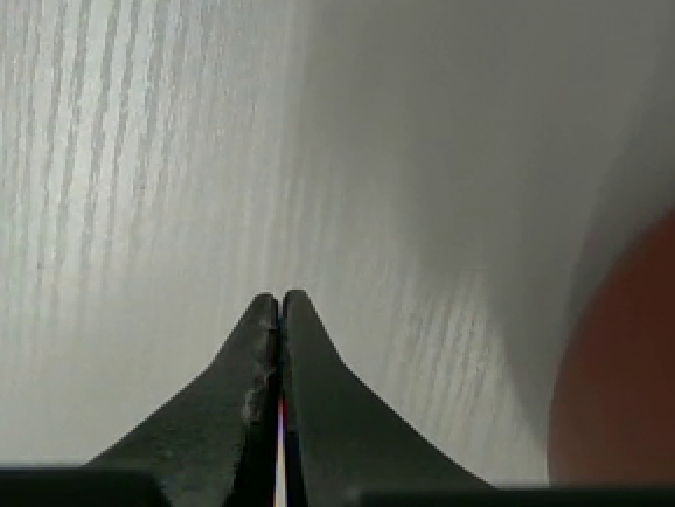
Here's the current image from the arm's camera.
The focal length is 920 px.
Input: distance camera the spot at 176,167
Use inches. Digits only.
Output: 7.7
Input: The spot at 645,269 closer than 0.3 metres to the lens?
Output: Yes.
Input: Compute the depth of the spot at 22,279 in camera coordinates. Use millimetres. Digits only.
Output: 205
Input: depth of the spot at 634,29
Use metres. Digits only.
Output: 0.185
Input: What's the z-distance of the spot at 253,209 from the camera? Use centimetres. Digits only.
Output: 20.0
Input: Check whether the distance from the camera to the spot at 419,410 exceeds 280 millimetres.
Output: No.
